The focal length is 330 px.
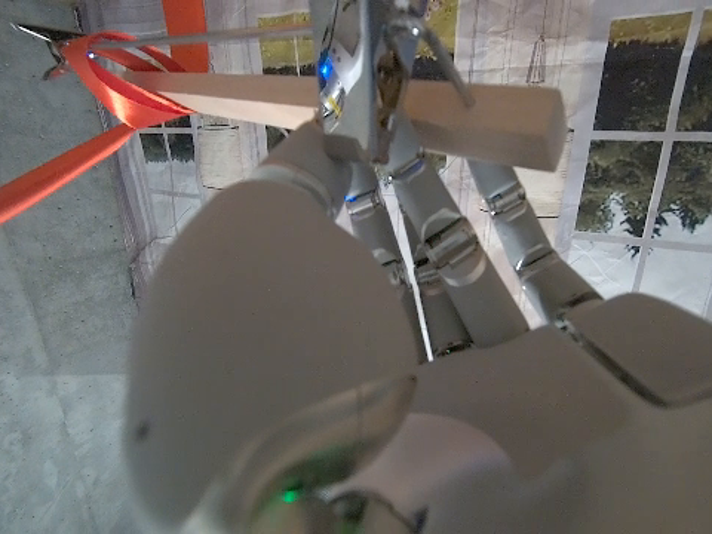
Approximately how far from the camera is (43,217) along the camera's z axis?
2.733 ft

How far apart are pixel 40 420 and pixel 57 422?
35 millimetres

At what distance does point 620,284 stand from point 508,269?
5.95 inches

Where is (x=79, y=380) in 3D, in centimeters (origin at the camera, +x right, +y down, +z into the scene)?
(-70.5, 27.1, 93.5)

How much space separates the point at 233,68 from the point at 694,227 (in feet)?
2.491

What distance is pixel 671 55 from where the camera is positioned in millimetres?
361

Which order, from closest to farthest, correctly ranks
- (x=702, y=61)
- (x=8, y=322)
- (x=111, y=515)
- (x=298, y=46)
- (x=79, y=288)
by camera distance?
(x=702, y=61), (x=298, y=46), (x=8, y=322), (x=79, y=288), (x=111, y=515)

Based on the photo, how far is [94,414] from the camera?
0.978 metres

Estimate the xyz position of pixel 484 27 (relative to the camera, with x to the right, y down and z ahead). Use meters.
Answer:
(0.178, -0.302, 0.443)

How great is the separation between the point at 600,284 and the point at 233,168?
26.67 inches

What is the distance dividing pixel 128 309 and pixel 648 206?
1211mm

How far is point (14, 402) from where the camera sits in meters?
0.826

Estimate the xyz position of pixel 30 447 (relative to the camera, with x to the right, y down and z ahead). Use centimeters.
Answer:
(-75.8, 39.2, 86.4)

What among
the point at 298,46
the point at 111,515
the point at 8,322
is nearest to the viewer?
the point at 298,46

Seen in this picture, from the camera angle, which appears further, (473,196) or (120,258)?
(120,258)

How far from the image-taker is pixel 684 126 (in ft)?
1.195

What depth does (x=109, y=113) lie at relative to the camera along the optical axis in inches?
32.84

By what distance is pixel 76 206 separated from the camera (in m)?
0.883

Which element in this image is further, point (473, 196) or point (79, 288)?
point (79, 288)

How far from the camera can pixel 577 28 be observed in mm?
398

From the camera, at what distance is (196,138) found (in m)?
0.727

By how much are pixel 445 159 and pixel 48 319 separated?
0.966m

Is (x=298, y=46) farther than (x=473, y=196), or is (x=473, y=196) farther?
(x=298, y=46)
